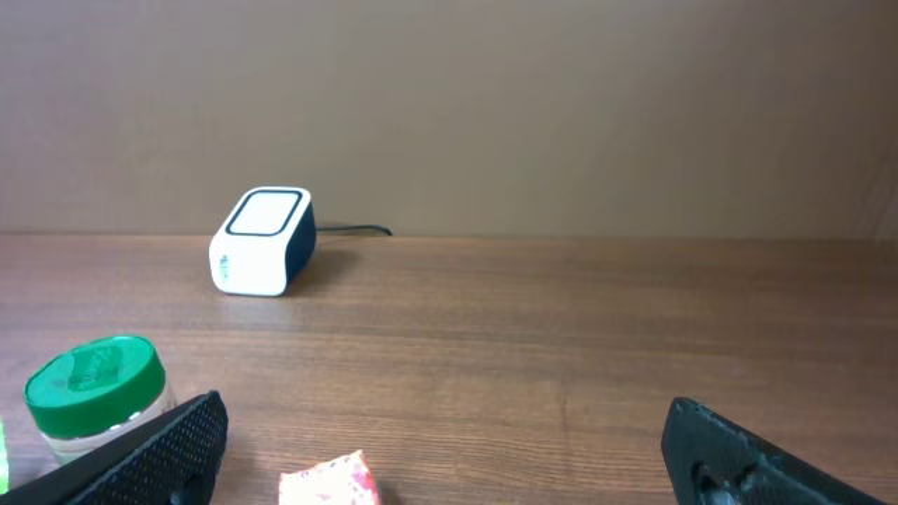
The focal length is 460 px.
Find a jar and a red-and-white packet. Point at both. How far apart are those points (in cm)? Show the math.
Jar: at (86, 390), depth ≈ 25.3 cm
Red-and-white packet: at (326, 483), depth ≈ 25.5 cm
Offset across the image ≈ 14.4 cm
Depth offset = 25.5 − 25.3 = 0.2 cm
Total distance = √(offset across the image² + depth offset²) = √(14.4² + 0.2²) = 14.4 cm
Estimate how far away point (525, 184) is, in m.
0.593
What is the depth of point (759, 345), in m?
0.406
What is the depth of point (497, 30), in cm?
51.3
